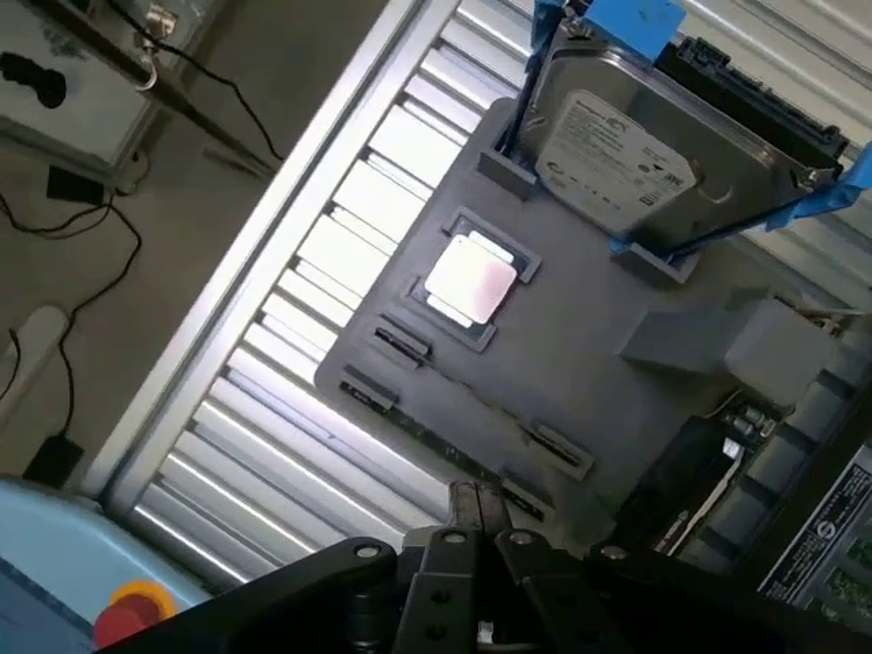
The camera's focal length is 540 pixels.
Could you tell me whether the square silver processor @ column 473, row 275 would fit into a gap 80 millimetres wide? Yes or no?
Yes.
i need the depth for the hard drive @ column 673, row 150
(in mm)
194 millimetres.
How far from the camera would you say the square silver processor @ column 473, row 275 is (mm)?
302 millimetres.
